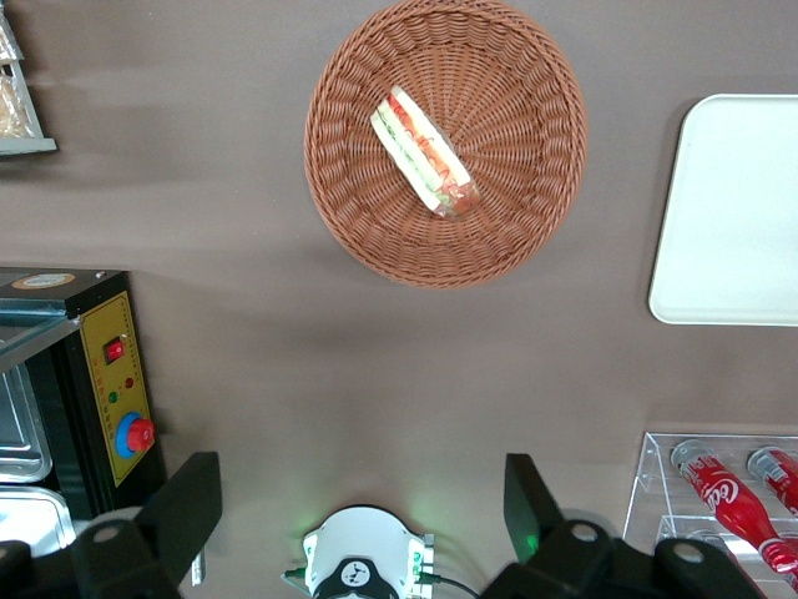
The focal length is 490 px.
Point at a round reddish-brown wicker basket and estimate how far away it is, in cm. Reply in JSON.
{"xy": [525, 211], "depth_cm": 54.9}
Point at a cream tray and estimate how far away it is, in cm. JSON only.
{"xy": [735, 211], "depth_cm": 56.2}
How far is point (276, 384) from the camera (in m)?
0.67
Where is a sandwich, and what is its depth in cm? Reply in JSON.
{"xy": [422, 147], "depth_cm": 46.2}
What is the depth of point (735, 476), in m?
0.62
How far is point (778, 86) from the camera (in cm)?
51.8
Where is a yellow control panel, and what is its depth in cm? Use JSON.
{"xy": [112, 401], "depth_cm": 59.0}
